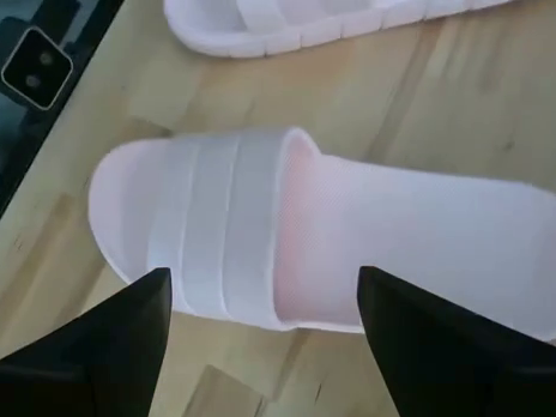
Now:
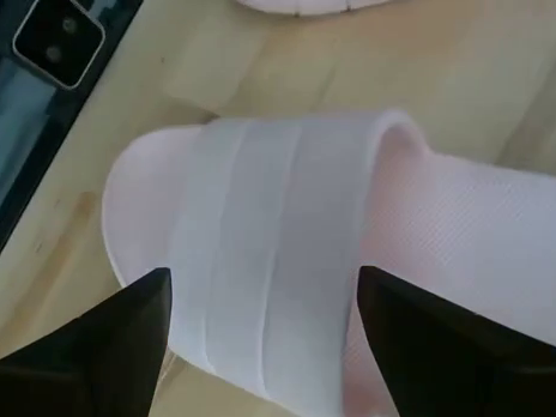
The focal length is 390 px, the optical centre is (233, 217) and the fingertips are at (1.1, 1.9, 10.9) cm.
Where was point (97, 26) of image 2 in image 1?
[67, 59]
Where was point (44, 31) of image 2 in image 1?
[25, 63]
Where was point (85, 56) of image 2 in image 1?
[57, 83]
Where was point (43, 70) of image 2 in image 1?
[24, 95]
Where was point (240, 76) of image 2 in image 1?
[187, 101]
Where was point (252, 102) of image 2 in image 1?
[198, 121]
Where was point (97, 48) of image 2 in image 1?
[66, 77]
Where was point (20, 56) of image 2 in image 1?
[7, 84]
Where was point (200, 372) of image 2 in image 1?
[183, 314]
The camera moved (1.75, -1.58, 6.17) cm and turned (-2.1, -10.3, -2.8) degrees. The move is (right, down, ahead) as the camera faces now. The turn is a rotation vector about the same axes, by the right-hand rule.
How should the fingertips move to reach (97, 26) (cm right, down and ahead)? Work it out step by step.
Same point in image 1: (67, 59)
Lens distortion: small
Corrected for the turn = (67, 59) rotated by (2.1, 10.3, 2.8) degrees = (151, 45)
Parallax in x = 151 - 97 = 54 px
Pixels from centre = 151 - 233 = -82 px
Depth = (focal length * move right - pixels from centre * move ahead) / parallax = (390 * 1.75 - (-82) * 6.17) / 54 = (682.5 - (-505.94)) / 54 = 1188.44 / 54 = 22.0 cm
Right of the camera ≈ -7.8 cm
Down from the camera ≈ -10.9 cm
From the fingertips = (right, down, depth) - fingertips = (-7.8, -10.9, 22.0) - (1.1, 1.9, 10.9) = (-8.9, -12.8, 11.1) cm
If I closed now, would that point be between the fingertips? no
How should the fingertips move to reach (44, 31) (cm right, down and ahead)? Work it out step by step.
Same point in image 1: (25, 63)
Lens distortion: small
Corrected for the turn = (25, 63) rotated by (2.1, 10.3, 2.8) degrees = (113, 50)
Parallax in x = 113 - 44 = 69 px
Pixels from centre = 113 - 233 = -120 px
Depth = (focal length * move right - pixels from centre * move ahead) / parallax = (390 * 1.75 - (-120) * 6.17) / 69 = (682.5 - (-740.4)) / 69 = 1422.9 / 69 = 20.6 cm
Right of the camera = (x - centre x) * depth / focal length = (44 - 233) * 20.6 / 390 = -10.0 cm
Down from the camera = (y - centre y) * depth / focal length = (31 - 217) * 20.6 / 390 = -9.8 cm
From the fingertips = (right, down, depth) - fingertips = (-10.0, -9.8, 20.6) - (1.1, 1.9, 10.9) = (-11.1, -11.7, 9.7) cm
If I closed now, would that point be between the fingertips? no
